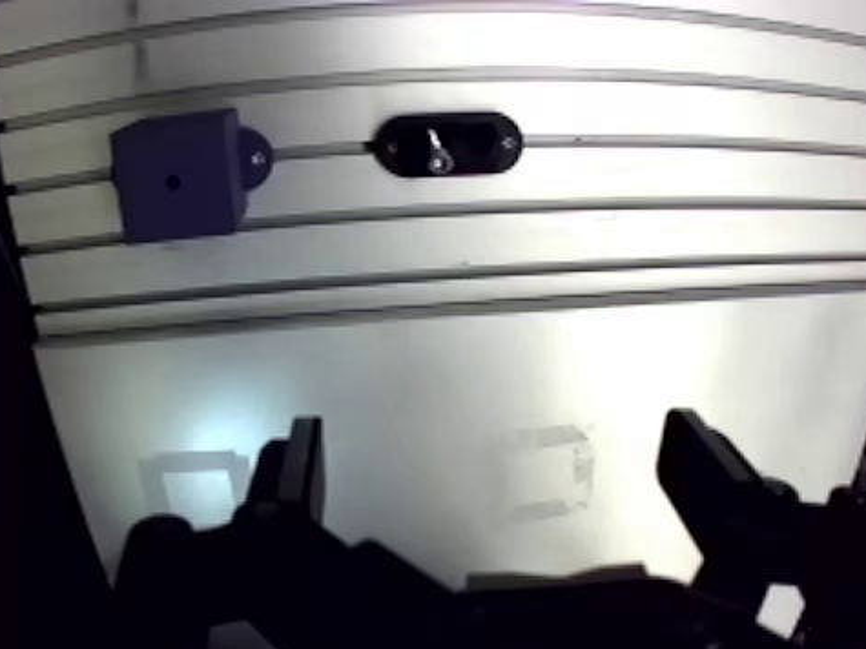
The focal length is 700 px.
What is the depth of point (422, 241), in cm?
51.6
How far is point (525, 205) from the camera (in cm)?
51.1
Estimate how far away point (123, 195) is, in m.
0.418
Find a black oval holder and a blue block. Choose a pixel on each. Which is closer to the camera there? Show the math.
Black oval holder: at (447, 143), depth ≈ 46.7 cm
Blue block: at (177, 172), depth ≈ 41.5 cm
Comparison: 41.5 < 46.7
Answer: blue block
